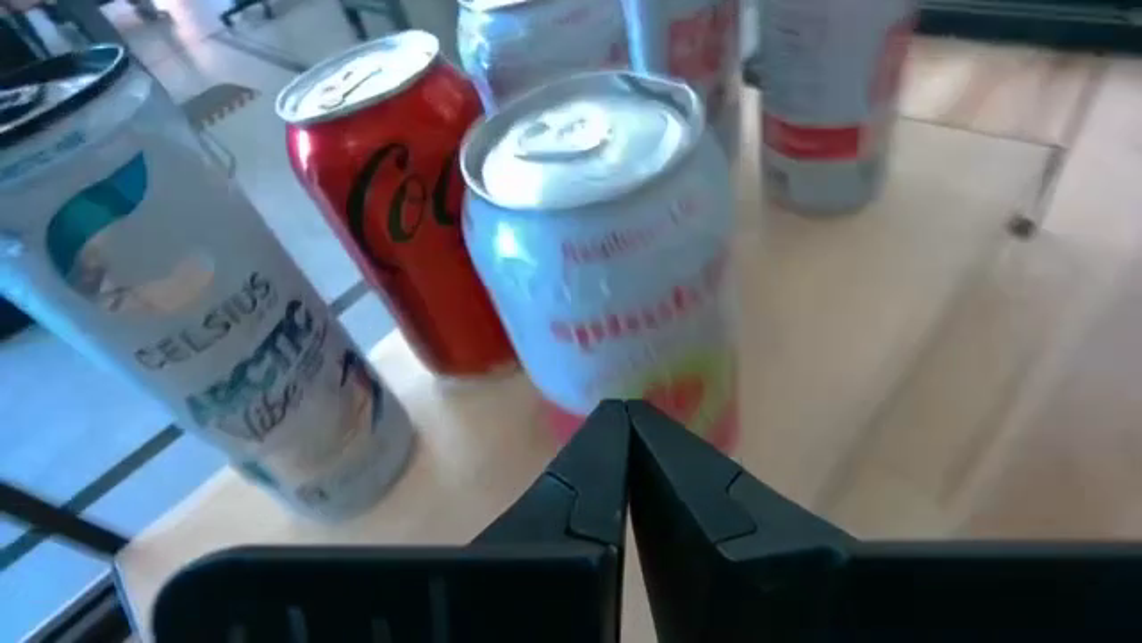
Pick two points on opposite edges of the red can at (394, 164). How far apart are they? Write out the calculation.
Real size: about 12.3 cm
Endpoints: (361, 45), (453, 375)
Size in pixels = sqrt((453 - 361)^2 + (375 - 45)^2) = 343 px
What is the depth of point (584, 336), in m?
0.128
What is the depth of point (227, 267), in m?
0.148
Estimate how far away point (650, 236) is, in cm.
11.4
